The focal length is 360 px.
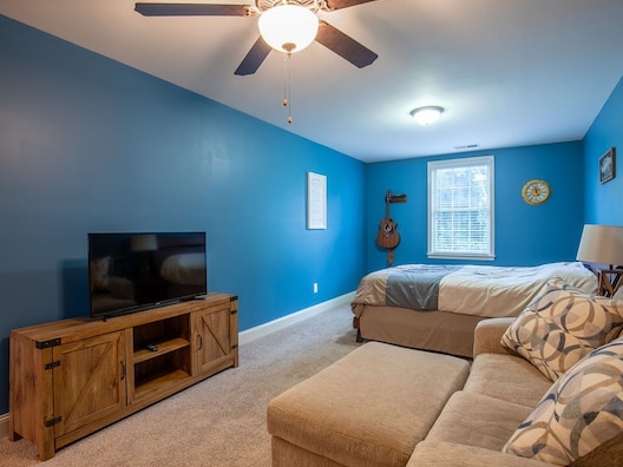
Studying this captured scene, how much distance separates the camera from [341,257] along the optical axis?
18.5 feet

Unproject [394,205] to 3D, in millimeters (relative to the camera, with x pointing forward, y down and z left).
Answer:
(6219, -477, -1436)

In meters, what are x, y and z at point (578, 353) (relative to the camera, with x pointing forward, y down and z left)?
(1.71, 0.57, -1.26)

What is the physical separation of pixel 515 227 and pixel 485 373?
419cm

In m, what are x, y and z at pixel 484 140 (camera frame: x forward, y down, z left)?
(4.96, -1.26, -2.36)

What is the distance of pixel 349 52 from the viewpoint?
1.96 metres

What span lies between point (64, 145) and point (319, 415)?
2304mm

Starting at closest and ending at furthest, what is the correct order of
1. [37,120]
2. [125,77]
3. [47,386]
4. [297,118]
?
[47,386] < [37,120] < [125,77] < [297,118]

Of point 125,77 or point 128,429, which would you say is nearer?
point 128,429

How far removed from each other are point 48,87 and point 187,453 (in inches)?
93.9

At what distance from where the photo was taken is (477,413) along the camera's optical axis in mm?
1371

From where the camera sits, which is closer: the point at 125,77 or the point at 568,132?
the point at 125,77

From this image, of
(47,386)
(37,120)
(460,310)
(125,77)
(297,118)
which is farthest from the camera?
(297,118)

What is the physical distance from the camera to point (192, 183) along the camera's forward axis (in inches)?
125

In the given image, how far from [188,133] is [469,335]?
122 inches

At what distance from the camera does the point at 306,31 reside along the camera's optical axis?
160cm

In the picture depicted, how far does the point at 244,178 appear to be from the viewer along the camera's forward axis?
3.72m

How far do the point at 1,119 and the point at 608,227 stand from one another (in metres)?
3.91

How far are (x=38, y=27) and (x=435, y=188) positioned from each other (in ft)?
17.4

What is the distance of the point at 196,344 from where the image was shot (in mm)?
2698

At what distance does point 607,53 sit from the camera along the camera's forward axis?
2578mm

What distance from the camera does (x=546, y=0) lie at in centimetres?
198

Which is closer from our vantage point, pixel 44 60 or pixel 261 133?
pixel 44 60
